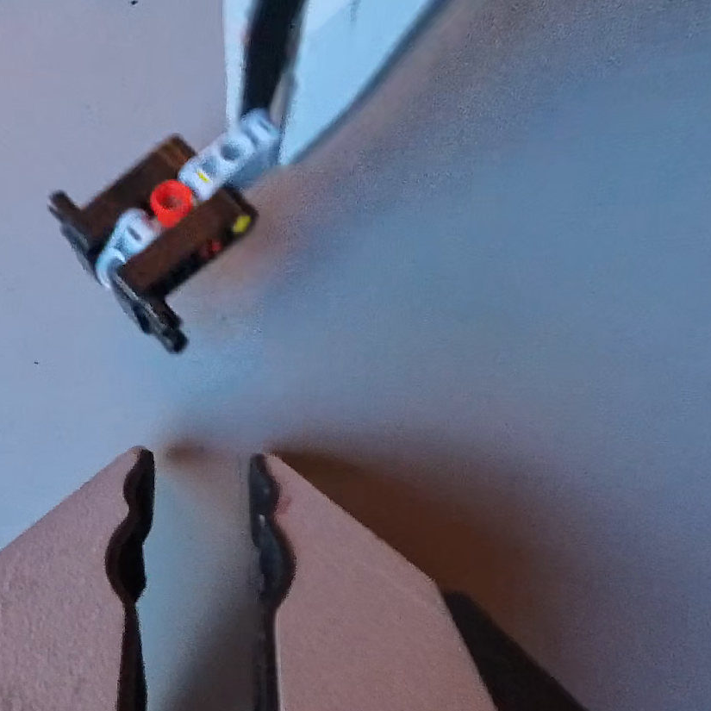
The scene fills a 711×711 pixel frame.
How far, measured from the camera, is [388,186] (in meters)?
0.190

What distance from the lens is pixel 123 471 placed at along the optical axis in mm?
114

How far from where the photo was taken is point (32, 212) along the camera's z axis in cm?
18.0

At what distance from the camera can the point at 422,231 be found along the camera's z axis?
18.4 cm

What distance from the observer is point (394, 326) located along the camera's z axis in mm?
172

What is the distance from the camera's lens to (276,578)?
0.102m

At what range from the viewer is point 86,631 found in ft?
0.253
